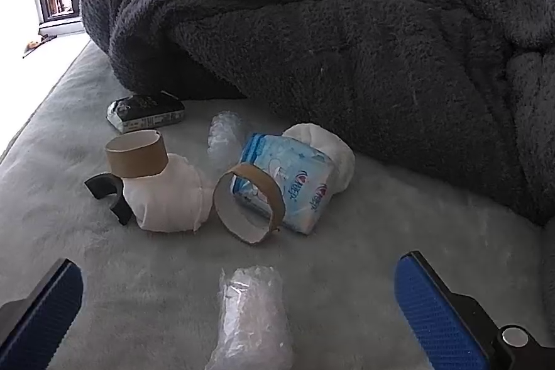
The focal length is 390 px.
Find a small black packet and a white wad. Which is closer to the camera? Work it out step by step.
Small black packet: at (145, 109), depth ≈ 39.3 cm
White wad: at (169, 201), depth ≈ 25.5 cm
Comparison: 25.5 < 39.3
Answer: white wad
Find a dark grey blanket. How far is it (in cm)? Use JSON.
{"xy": [395, 50], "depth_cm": 33.4}
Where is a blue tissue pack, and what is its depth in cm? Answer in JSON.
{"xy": [286, 180], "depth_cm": 27.4}
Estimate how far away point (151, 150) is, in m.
0.26
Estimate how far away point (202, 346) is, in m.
0.19
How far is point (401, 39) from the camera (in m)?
0.34
